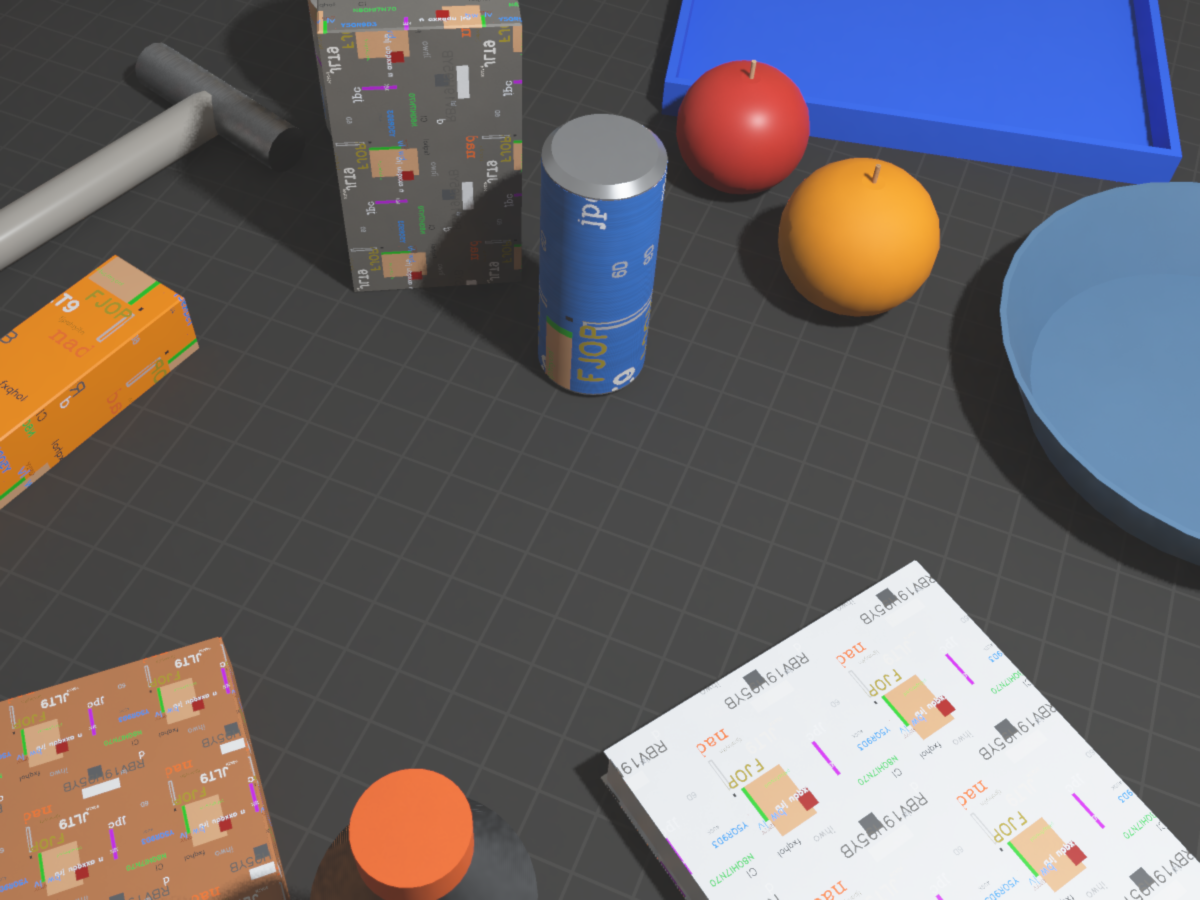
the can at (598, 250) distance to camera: 55.8 centimeters
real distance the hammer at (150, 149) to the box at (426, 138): 19.0 centimeters
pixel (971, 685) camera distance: 52.6 centimeters
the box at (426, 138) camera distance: 60.0 centimeters
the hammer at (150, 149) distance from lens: 70.0 centimeters
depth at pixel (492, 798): 51.5 centimeters
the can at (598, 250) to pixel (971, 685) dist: 23.6 centimeters
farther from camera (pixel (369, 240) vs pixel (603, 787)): pixel (369, 240)
